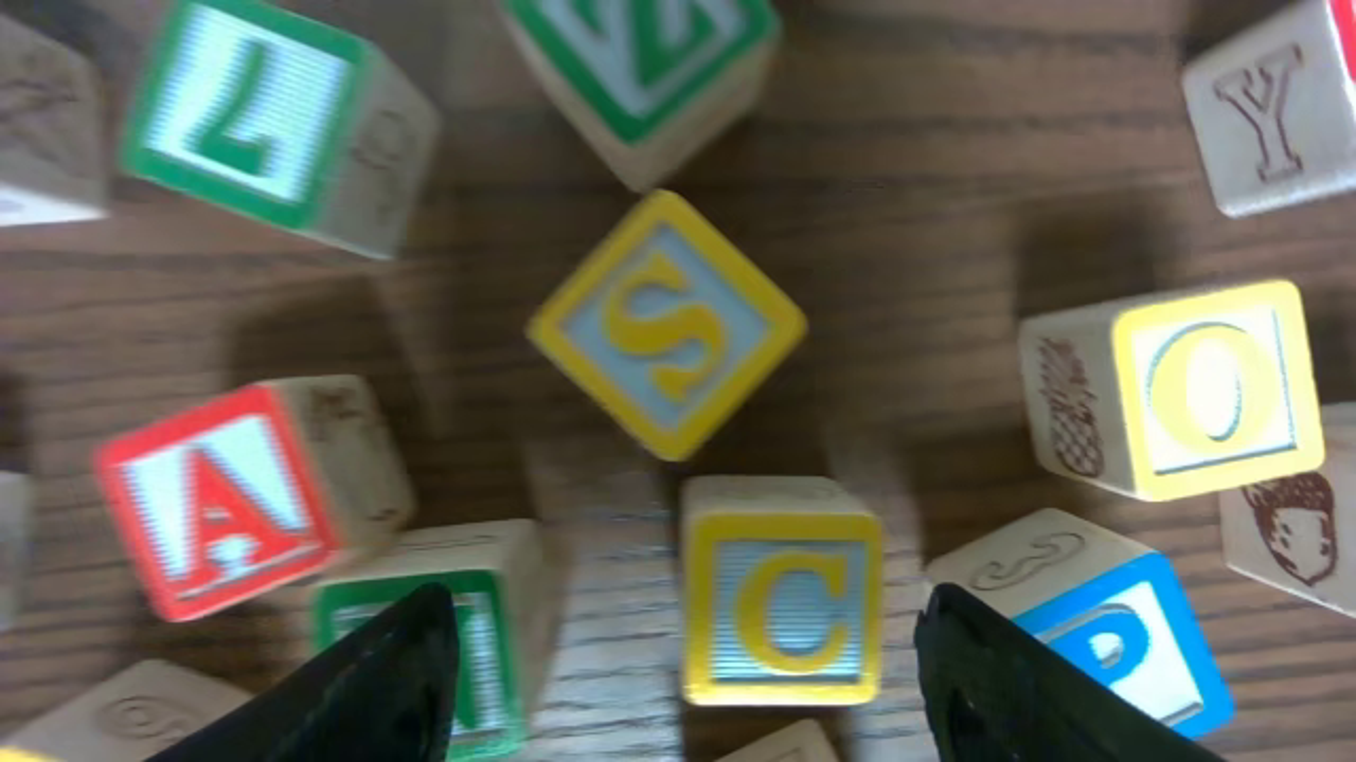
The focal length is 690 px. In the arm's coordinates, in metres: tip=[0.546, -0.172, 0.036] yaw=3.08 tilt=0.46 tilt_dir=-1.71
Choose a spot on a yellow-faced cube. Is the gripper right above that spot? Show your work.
Yellow-faced cube: pixel (778, 530)
Spot straight below the gripper: (675, 607)
Error right in the picture ~ 0.015 m
Error up in the picture ~ 0.012 m
Picture right, in the arm's axes = (cos(yaw), sin(yaw)) = (cos(3.08), sin(3.08)) = (-0.998, 0.062)
Picture up, in the arm's axes = (-sin(yaw), cos(yaw)) = (-0.062, -0.998)
Move = error right * picture right + error up * picture up = 0.015 * (-0.998, 0.062) + 0.012 * (-0.062, -0.998) = (-0.016, -0.011) m
Target = tip + move = (0.546, -0.172) + (-0.016, -0.011) = (0.530, -0.183) m
Distance to move = sqrt((-0.016)**2 + (-0.011)**2) = 0.019 m
Lined up (within 0.02 m)? 0.019 < 0.02, so yes
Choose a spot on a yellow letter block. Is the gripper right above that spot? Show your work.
Yellow letter block: pixel (670, 327)
Spot straight below the gripper: (675, 607)
Error right in the picture ~ -0.002 m
Error up in the picture ~ 0.041 m
Picture right, in the arm's axes = (cos(yaw), sin(yaw)) = (cos(3.08), sin(3.08)) = (-0.998, 0.062)
Picture up, in the arm's axes = (-sin(yaw), cos(yaw)) = (-0.062, -0.998)
Move = error right * picture right + error up * picture up = -0.002 * (-0.998, 0.062) + 0.041 * (-0.062, -0.998) = (-0.001, -0.041) m
Target = tip + move = (0.546, -0.172) + (-0.001, -0.041) = (0.545, -0.213) m
Distance to move = sqrt((-0.001)**2 + (-0.041)**2) = 0.041 m
Lined up (within 0.02 m)? 0.041 >= 0.02, so no
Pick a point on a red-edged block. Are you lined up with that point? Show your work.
Red-edged block: pixel (257, 487)
Spot straight below the gripper: (675, 607)
Error right in the picture ~ -0.062 m
Error up in the picture ~ 0.017 m
Picture right, in the arm's axes = (cos(yaw), sin(yaw)) = (cos(3.08), sin(3.08)) = (-0.998, 0.062)
Picture up, in the arm's axes = (-sin(yaw), cos(yaw)) = (-0.062, -0.998)
Move = error right * picture right + error up * picture up = -0.062 * (-0.998, 0.062) + 0.017 * (-0.062, -0.998) = (0.061, -0.021) m
Target = tip + move = (0.546, -0.172) + (0.061, -0.021) = (0.607, -0.193) m
Distance to move = sqrt(0.061**2 + (-0.021)**2) = 0.065 m
Lined up (within 0.02 m)? 0.065 >= 0.02, so no
